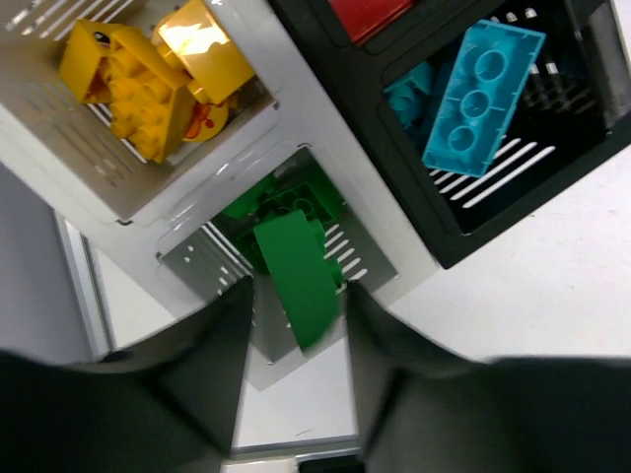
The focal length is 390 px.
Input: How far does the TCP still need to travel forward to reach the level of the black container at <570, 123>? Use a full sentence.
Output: The black container at <570, 123> lies ahead of the gripper tips, along the gripper axis, by 7.5 centimetres.
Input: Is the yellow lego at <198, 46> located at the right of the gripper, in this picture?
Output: nope
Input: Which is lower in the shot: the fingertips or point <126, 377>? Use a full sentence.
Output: Point <126, 377> is lower in the shot.
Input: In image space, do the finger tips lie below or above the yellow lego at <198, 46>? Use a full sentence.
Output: The finger tips appear below the yellow lego at <198, 46> in the shot.
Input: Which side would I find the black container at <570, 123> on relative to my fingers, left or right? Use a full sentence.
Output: Compared with the jaws, the black container at <570, 123> is off to the right.
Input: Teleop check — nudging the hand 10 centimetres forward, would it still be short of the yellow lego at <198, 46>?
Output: nope
